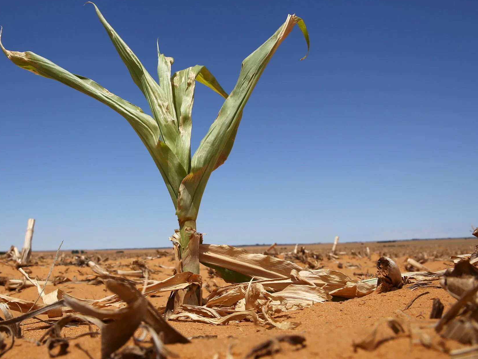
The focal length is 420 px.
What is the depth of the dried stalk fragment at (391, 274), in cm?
56.0
